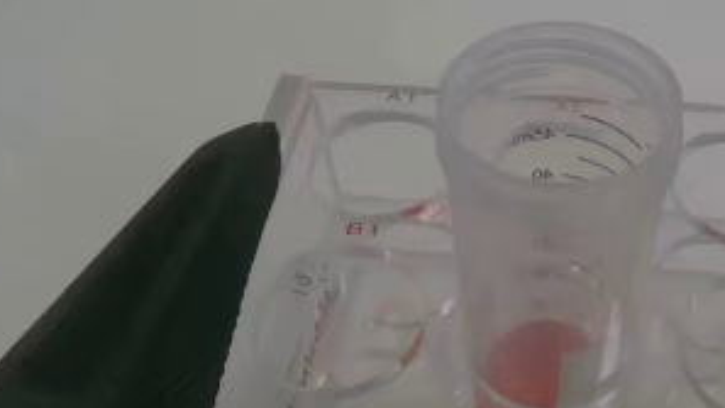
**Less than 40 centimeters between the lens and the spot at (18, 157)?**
yes

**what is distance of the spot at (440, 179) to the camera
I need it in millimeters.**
257 millimeters

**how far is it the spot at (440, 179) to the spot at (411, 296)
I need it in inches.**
1.9 inches

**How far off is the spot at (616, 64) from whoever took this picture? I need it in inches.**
10.4 inches

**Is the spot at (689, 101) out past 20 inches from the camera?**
no

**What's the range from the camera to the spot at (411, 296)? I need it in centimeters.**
22.3 centimeters

